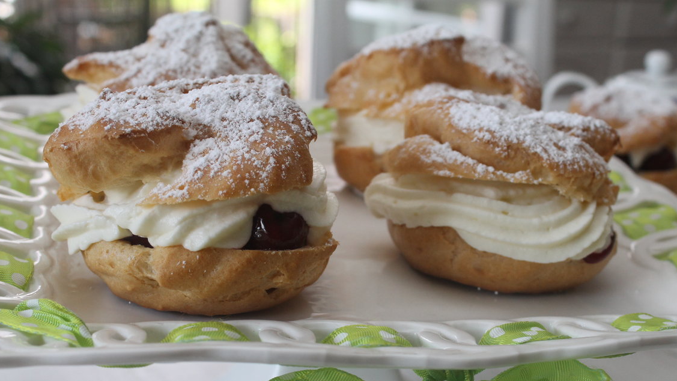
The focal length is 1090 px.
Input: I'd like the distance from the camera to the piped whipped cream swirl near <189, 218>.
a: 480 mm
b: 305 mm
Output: b
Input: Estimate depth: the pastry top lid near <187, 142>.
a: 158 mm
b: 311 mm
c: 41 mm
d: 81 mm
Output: b
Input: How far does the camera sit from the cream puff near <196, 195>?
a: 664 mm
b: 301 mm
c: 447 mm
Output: b
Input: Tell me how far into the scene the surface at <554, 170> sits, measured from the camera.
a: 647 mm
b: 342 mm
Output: b
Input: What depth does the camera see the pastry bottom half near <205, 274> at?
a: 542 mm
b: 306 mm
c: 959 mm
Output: b
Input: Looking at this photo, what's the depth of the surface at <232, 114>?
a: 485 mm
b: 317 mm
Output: b
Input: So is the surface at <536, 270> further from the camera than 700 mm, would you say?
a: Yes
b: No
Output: b
